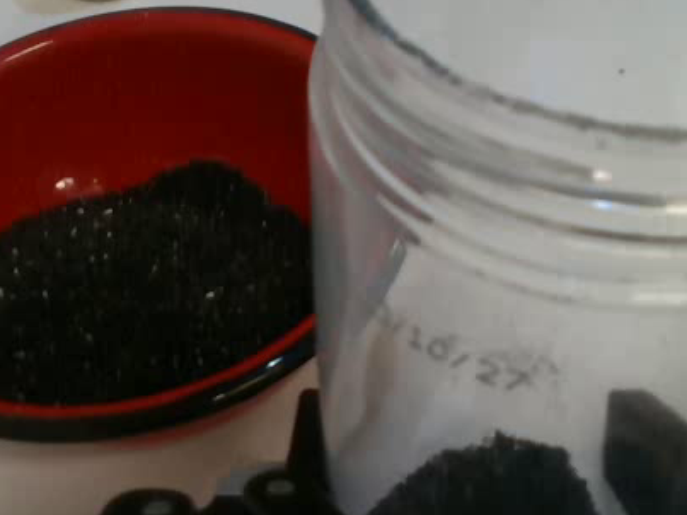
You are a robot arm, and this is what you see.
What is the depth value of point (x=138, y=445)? The depth is 0.28 m.
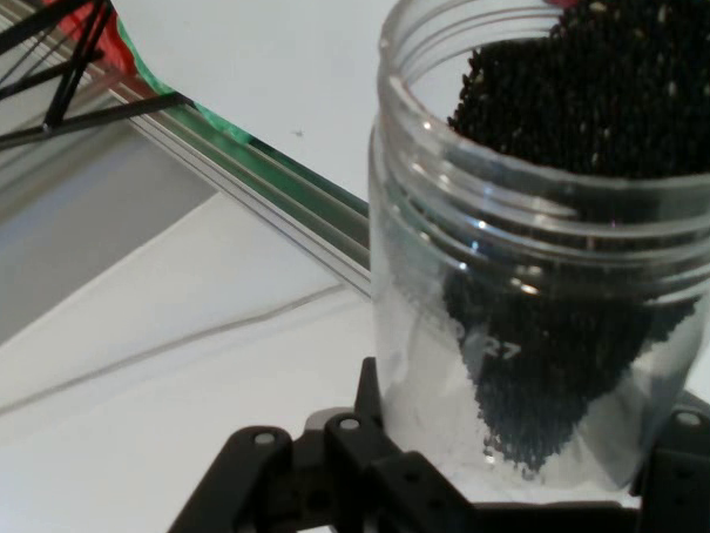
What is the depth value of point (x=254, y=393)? The depth is 0.69 m.
